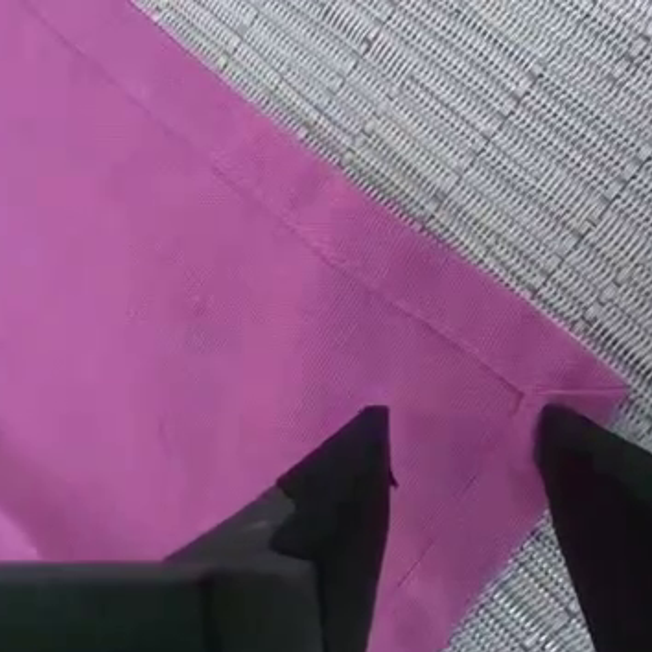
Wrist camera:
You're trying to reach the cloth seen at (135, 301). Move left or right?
left
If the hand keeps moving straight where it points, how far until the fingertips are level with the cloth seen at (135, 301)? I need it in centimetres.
4 cm
